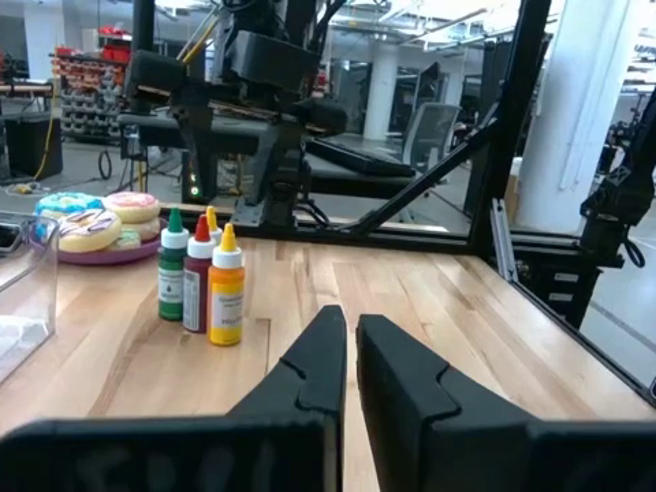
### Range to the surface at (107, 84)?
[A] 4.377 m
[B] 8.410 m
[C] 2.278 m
[A]

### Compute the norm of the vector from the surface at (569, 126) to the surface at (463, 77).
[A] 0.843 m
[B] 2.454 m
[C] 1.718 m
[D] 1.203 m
[D]

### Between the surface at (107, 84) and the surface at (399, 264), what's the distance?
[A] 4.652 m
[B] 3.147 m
[A]

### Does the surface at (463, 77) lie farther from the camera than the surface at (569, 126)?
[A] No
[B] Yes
[B]

